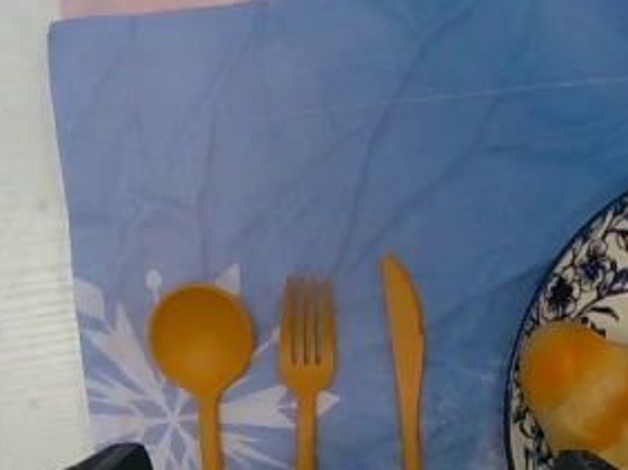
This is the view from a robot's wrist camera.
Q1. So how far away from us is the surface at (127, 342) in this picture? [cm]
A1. The camera is 35.5 cm from the surface at (127, 342).

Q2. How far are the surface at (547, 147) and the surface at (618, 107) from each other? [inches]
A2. Around 1.4 in.

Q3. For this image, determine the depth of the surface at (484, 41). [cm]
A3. Its depth is about 37.8 cm.

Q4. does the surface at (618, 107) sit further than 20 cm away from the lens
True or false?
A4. True.

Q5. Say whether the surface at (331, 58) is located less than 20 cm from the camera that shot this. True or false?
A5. False.

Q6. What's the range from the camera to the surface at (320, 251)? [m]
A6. The surface at (320, 251) sits about 0.362 m away.

